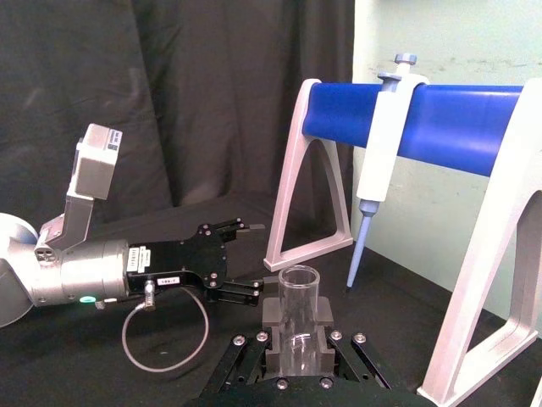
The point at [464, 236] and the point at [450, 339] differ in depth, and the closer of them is the point at [450, 339].
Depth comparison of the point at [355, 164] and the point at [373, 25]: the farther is the point at [355, 164].
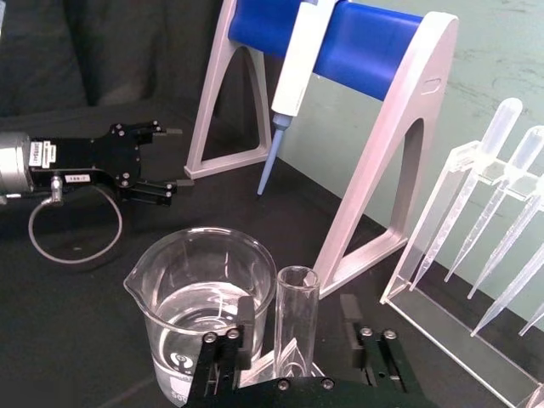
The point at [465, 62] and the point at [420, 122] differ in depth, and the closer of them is the point at [420, 122].
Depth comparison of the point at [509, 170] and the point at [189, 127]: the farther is the point at [189, 127].
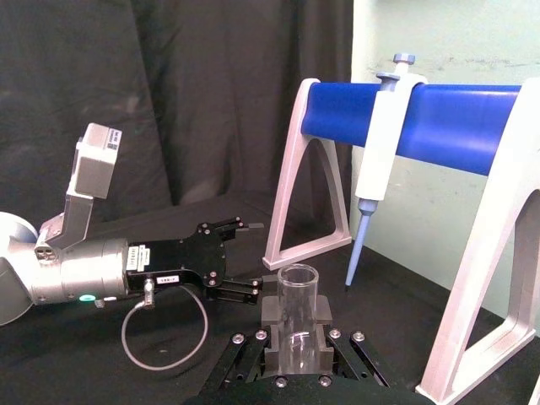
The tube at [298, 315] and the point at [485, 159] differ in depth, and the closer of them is the tube at [298, 315].
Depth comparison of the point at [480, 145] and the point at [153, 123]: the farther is the point at [153, 123].
